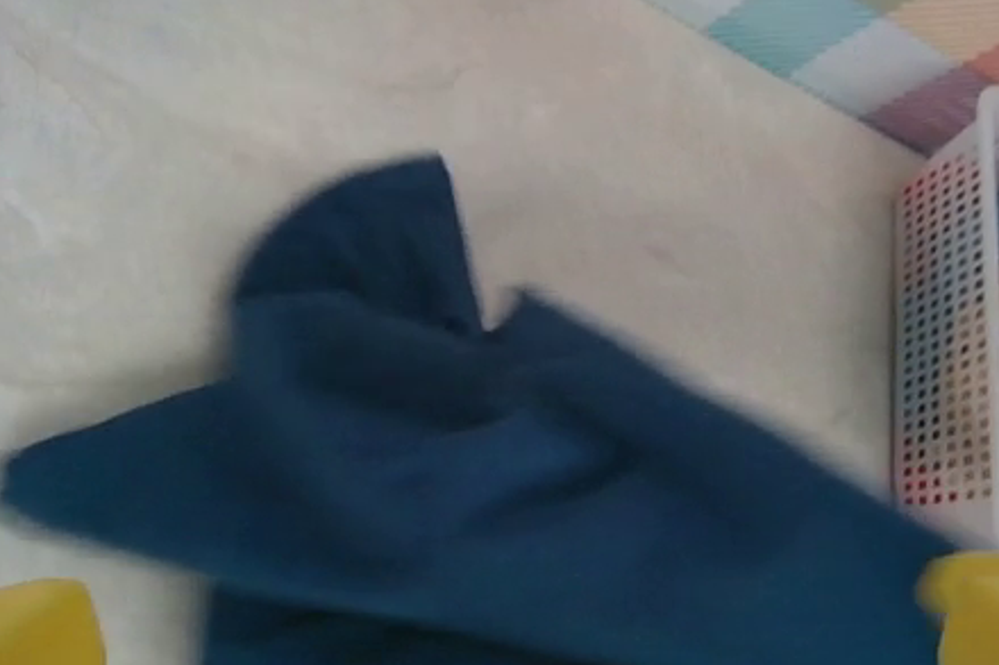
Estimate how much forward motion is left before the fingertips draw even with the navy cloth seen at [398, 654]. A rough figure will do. 0.20 m
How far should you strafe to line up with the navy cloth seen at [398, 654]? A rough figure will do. Left: 0.05 m
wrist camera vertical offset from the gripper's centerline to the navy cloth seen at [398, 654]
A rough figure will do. Down: 0.23 m
